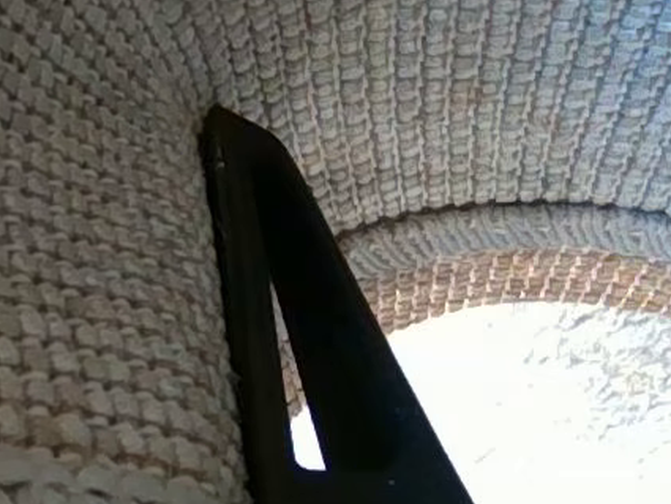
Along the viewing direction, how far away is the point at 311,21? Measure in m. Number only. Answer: 0.133
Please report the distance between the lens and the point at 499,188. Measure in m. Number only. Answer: 0.167
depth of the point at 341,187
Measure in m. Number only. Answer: 0.161
